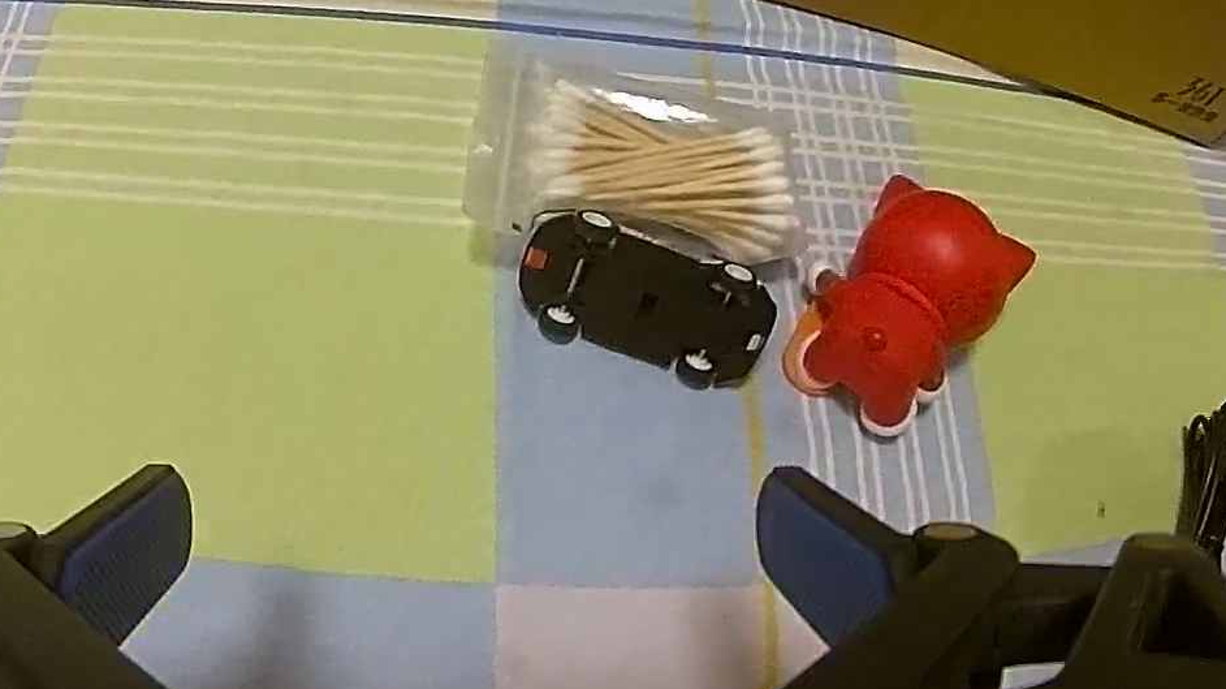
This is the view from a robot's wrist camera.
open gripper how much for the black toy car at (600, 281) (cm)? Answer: 3.0 cm
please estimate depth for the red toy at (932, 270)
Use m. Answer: 0.235 m
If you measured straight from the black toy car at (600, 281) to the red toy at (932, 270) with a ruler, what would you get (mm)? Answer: 89 mm
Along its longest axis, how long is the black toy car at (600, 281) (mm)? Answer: 66 mm
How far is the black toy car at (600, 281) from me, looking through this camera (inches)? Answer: 9.6 in
